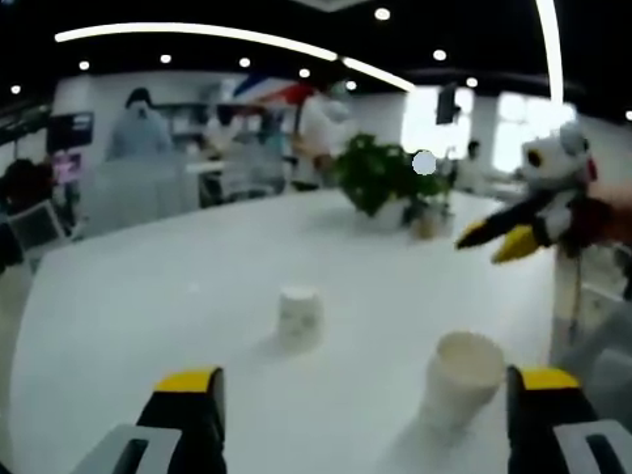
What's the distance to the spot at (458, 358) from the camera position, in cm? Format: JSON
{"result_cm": 20.8}
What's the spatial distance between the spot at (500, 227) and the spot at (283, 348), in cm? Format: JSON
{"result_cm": 32.6}
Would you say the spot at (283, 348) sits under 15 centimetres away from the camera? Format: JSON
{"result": false}
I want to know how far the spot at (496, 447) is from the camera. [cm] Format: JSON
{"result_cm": 18.8}
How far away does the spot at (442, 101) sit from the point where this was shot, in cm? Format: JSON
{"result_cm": 196.5}
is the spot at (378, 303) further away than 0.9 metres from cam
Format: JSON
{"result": false}
